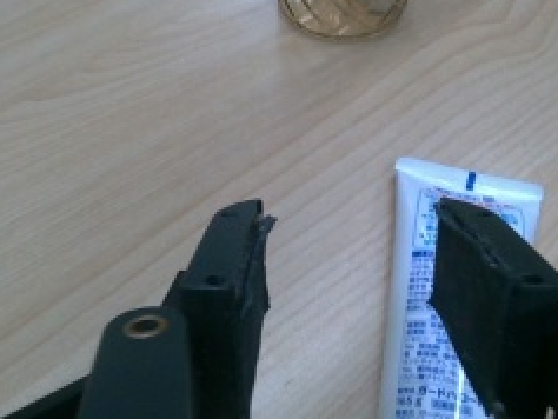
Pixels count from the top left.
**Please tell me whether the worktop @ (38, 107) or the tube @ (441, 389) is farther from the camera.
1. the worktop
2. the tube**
1. the worktop

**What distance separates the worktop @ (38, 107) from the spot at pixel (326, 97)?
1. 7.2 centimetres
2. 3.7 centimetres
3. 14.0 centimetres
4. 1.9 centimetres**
3. 14.0 centimetres

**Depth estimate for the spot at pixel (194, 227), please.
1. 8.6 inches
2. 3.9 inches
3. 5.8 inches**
1. 8.6 inches

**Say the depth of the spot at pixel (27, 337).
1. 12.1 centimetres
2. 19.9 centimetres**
2. 19.9 centimetres

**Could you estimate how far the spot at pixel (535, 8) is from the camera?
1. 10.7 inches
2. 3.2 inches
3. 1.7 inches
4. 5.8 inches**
1. 10.7 inches

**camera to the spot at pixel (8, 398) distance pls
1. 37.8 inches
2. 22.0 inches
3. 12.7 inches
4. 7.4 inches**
4. 7.4 inches

